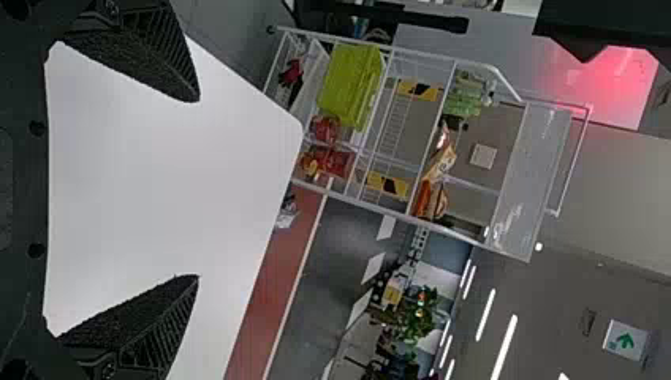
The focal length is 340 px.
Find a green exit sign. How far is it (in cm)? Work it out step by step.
Position in the image: (624, 339)
Edges: (621, 355), (631, 327)
Apparent span = sqrt((631 - 621)^2 + (355 - 327)^2) = 30 px
True span ≈ 22.0 cm
Depth = focal length * true span / apparent span = 340 * 22.0 / 30 = 249.3 cm
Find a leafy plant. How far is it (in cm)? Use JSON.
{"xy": [418, 322], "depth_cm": 895.1}
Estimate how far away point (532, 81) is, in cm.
201.2
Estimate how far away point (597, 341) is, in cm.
315.6
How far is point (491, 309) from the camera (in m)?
7.59
